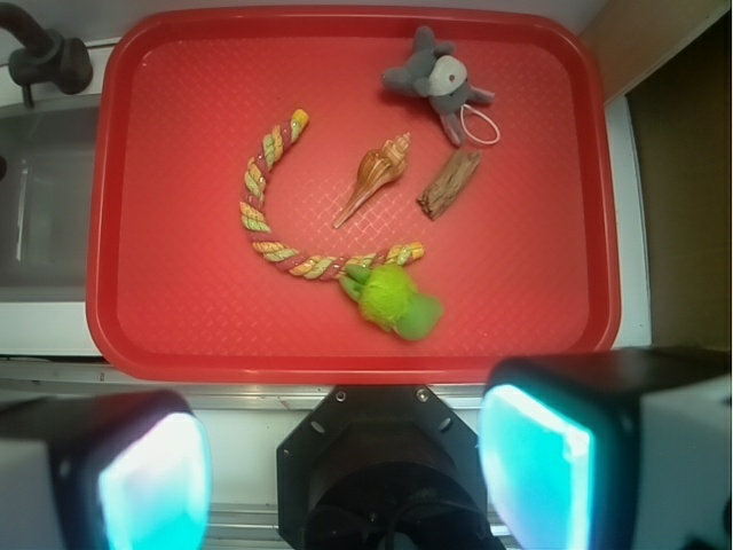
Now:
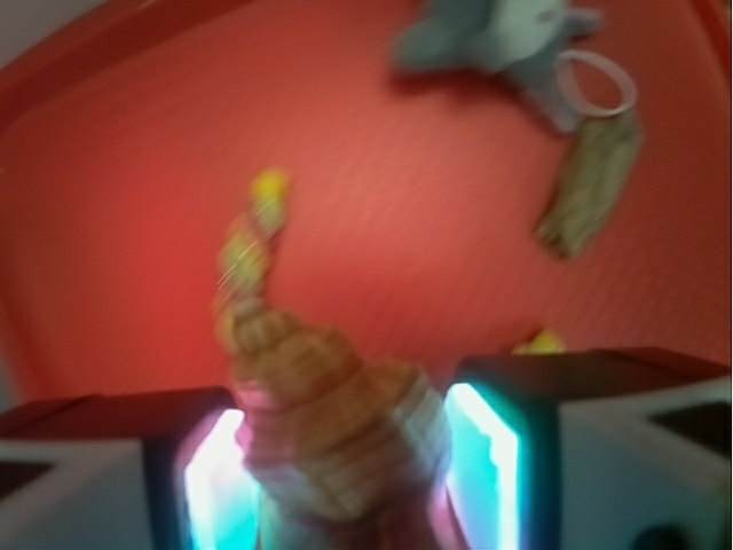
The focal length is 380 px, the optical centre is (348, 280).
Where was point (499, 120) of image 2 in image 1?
[426, 130]
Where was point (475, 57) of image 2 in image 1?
[417, 88]
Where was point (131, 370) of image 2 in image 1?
[172, 192]
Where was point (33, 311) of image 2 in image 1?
[128, 139]
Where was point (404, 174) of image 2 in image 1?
[370, 139]
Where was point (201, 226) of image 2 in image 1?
[252, 127]
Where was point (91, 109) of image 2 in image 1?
[219, 49]
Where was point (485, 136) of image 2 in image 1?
[416, 135]
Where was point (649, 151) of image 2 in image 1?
[503, 172]
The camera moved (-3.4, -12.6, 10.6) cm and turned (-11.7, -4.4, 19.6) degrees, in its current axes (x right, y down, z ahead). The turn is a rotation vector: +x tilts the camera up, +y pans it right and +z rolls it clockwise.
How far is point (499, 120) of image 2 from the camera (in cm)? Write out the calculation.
Match in image 1: (426, 130)
Lens distortion: small
Without the rotation = (426, 130) rotated by (11.7, 4.4, -19.6) degrees = (391, 3)
Parallax in y = 3 − 120 = -117 px
Pixels from centre = 3 − 280 = -277 px
Depth = (focal length × move down − pixels from centre × move ahead) ÷ parallax = (380 × (-12.6) − (-277) × 10.6) ÷ (-117) = (-4788 − (-2936.2)) ÷ (-117) = -1851.8 ÷ (-117) = 15.8 cm
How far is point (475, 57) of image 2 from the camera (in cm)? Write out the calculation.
Match in image 1: (417, 88)
Lens distortion: too large to triangulate
Depth ≈ 12.9 cm
